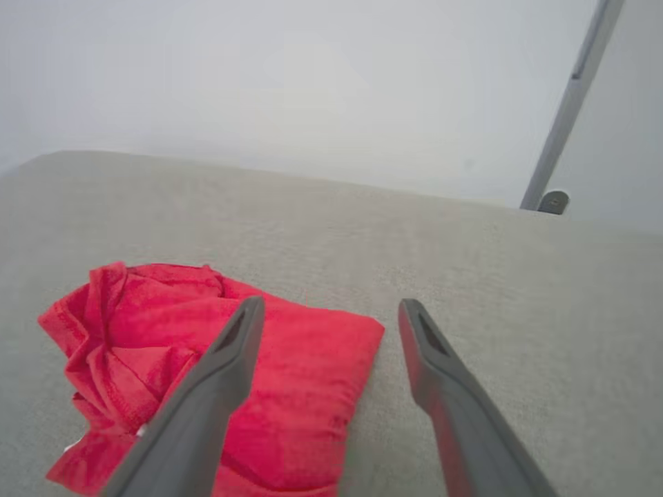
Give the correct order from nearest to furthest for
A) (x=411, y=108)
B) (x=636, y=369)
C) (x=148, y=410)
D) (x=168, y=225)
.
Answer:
(x=148, y=410) < (x=636, y=369) < (x=168, y=225) < (x=411, y=108)

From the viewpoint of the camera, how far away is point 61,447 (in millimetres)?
233

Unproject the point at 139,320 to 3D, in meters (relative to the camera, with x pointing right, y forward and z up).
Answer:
(-0.134, 0.234, -0.051)

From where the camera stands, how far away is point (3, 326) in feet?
0.995

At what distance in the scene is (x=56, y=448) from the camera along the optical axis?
0.233m

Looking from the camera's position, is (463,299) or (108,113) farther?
(108,113)

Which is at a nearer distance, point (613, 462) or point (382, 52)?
point (613, 462)

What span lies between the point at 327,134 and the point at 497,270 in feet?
1.327

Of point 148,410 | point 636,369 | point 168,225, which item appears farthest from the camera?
point 168,225

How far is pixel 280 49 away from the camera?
0.542 meters

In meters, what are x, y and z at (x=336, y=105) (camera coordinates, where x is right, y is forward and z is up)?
(0.008, 0.582, 0.244)

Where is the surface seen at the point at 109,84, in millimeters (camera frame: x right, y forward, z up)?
(-430, 639, 318)

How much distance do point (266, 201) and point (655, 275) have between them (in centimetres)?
42.6

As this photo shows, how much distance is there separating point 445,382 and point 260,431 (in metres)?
0.149

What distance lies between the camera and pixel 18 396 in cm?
25.9

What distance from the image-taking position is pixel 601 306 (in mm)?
302

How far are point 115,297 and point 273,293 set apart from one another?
0.124m

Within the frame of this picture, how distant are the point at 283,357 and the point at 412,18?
0.489 m

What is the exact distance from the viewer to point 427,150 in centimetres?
59.4

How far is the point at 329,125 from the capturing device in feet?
1.999

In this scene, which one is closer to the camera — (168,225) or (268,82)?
(168,225)

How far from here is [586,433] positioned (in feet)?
0.743

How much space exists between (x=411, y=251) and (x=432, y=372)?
274 millimetres
